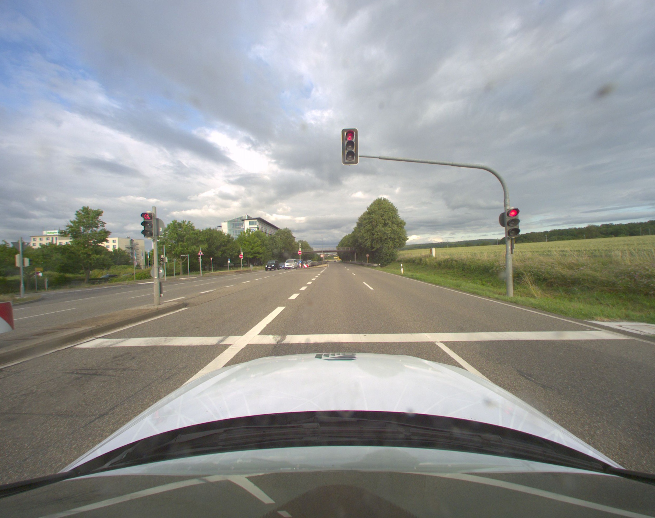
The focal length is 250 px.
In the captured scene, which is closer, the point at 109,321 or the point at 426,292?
the point at 109,321

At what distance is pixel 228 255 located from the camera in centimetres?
5894

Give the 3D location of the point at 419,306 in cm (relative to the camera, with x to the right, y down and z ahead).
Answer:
(292, 148, 787)

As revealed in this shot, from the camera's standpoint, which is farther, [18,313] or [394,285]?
[394,285]

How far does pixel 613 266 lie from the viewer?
9838 millimetres

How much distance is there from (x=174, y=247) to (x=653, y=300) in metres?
56.7

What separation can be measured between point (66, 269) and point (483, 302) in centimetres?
5953

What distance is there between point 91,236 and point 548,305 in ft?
191

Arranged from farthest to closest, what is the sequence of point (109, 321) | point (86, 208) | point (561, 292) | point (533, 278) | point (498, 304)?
point (86, 208) > point (533, 278) > point (561, 292) > point (498, 304) > point (109, 321)

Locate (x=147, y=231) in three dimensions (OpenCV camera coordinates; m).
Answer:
(-5.79, -0.87, 8.23)

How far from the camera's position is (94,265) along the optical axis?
4236 centimetres

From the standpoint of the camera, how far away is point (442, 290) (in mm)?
11728

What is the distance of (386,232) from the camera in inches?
1777

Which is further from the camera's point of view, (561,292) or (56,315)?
(561,292)

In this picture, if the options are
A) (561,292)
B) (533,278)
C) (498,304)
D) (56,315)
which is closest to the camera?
(498,304)

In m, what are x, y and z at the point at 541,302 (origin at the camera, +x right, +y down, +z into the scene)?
(6.62, 1.32, 7.62)

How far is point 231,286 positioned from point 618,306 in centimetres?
1789

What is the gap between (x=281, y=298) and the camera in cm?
1010

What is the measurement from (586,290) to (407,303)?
24.7 feet

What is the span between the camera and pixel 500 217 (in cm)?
1019

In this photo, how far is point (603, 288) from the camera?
913 centimetres

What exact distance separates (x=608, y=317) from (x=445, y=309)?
3.69 metres

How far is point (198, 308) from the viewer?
27.5 ft
